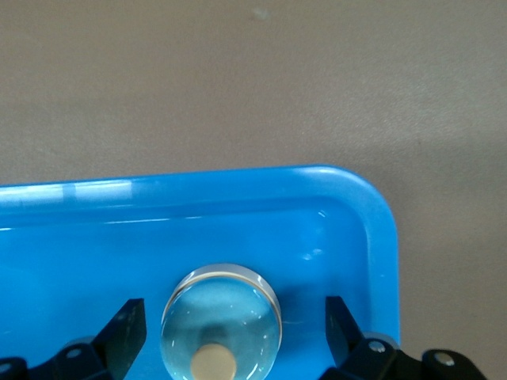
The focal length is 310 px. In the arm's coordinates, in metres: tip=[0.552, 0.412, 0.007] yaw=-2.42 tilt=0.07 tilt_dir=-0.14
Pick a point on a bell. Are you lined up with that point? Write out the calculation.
Bell: pixel (223, 321)
Where the gripper would land: (235, 302)
Error right in the picture ≈ -0.003 m
Error up in the picture ≈ 0.003 m
Picture right, in the arm's axes = (cos(yaw), sin(yaw)) = (cos(-2.42), sin(-2.42)) = (-0.751, -0.661)
Picture up, in the arm's axes = (-sin(yaw), cos(yaw)) = (0.661, -0.751)
Move = error right × picture right + error up × picture up = -0.003 × (-0.751, -0.661) + 0.003 × (0.661, -0.751) = (0.004, 0.000) m
Goal = tip + move = (0.552, 0.412) + (0.004, 0.000) = (0.556, 0.412) m
Distance to move = √(0.004² + 0.000²) = 0.004 m
Lined up (within 0.02 m)? 0.004 < 0.02, so yes
